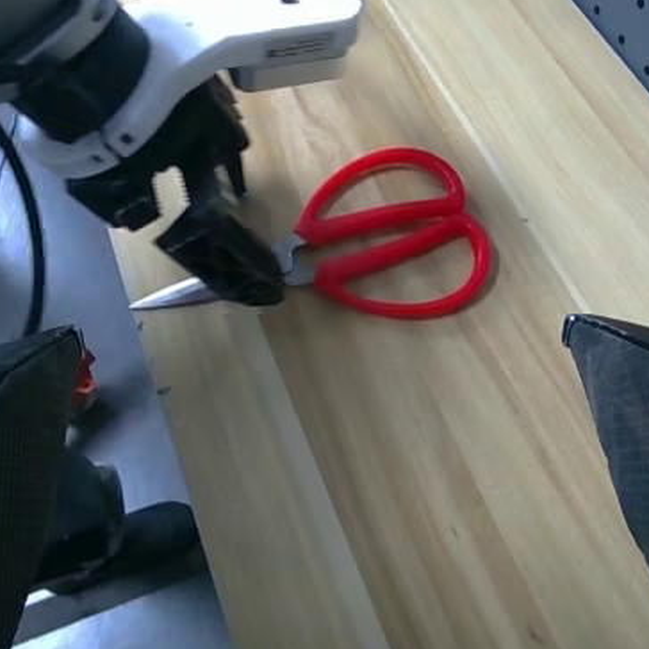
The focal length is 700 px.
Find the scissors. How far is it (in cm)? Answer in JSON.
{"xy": [446, 221], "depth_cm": 32.5}
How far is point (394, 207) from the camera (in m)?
0.329
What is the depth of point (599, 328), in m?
0.097
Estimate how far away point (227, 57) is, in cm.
22.3
